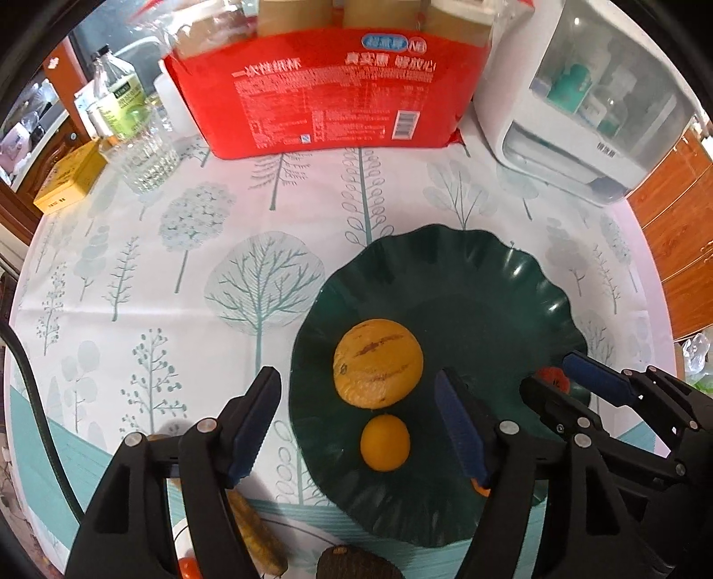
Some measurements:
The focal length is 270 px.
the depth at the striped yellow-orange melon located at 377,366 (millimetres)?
Roughly 138 millimetres from the viewpoint.
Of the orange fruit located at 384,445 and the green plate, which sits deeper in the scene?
The green plate is the farther one.
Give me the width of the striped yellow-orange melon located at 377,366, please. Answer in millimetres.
It's about 52 millimetres across.
